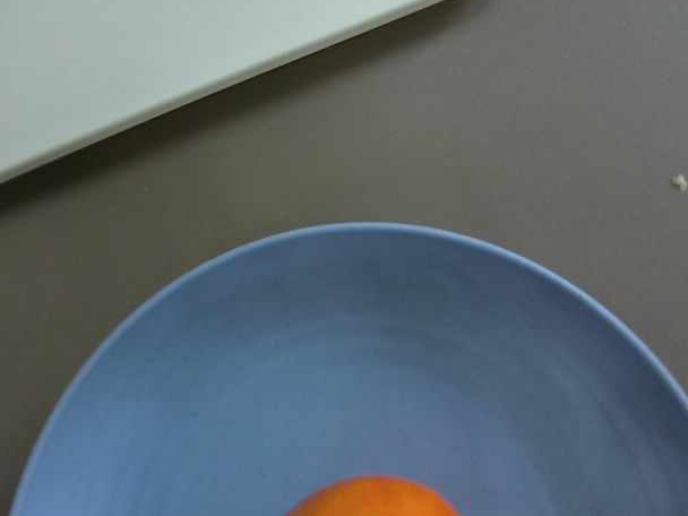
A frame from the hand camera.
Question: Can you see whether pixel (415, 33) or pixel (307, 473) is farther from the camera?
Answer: Pixel (415, 33).

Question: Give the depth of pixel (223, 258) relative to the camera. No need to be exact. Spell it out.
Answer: One hundred seventy-six millimetres.

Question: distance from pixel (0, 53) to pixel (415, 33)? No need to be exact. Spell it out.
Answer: One hundred eighty-two millimetres.

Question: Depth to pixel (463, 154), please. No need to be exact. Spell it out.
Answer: Two hundred eight millimetres.

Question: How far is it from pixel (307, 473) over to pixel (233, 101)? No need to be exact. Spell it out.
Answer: One hundred fifty-one millimetres.

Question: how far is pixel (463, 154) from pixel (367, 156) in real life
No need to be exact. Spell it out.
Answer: Thirty-eight millimetres.

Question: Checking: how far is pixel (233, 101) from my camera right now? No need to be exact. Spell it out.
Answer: Two hundred twenty-one millimetres.

